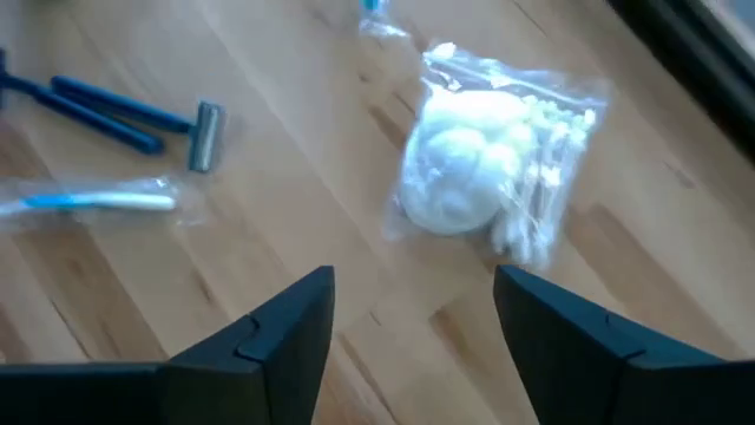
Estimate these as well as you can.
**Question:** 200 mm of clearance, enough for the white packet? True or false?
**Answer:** True

